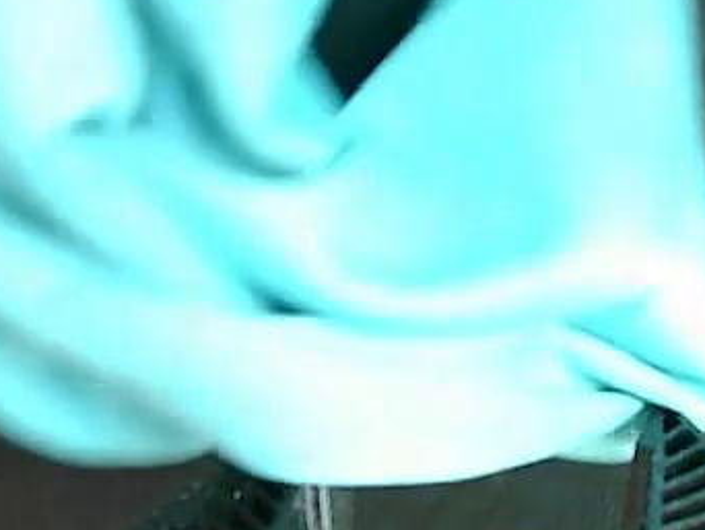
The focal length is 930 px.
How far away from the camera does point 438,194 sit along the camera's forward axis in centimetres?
12.4

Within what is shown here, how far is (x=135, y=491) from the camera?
18.4 centimetres

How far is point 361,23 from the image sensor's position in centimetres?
13.9

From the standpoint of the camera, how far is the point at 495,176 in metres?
0.124

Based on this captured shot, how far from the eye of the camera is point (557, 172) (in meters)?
0.122

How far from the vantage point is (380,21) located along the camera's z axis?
0.455 feet

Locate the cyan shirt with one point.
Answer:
[308,194]

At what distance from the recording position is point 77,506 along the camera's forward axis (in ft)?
0.609
